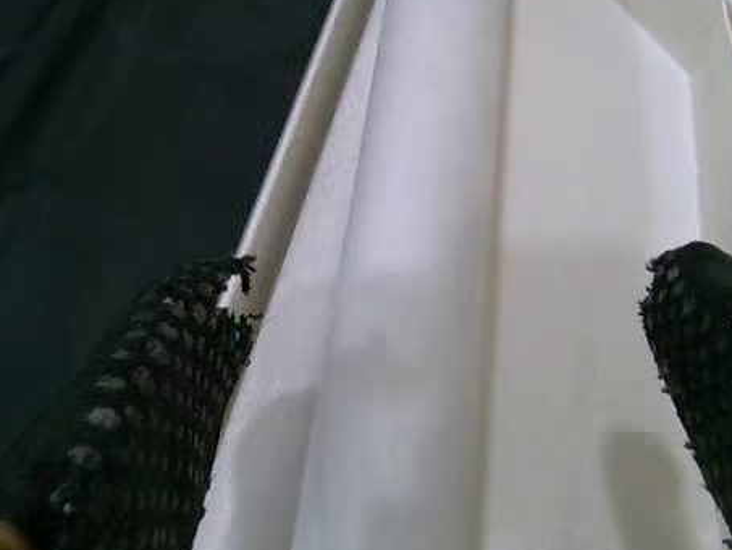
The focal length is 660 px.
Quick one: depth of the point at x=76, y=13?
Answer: Roughly 0.28 meters.
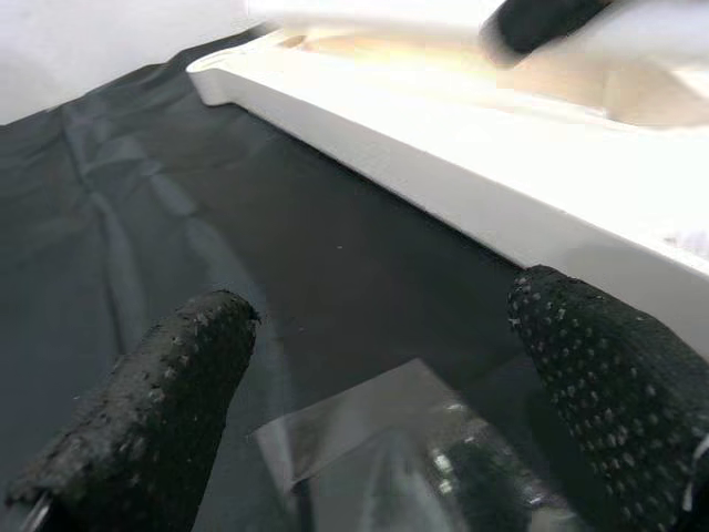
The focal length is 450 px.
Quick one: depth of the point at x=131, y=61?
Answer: Roughly 0.59 meters.
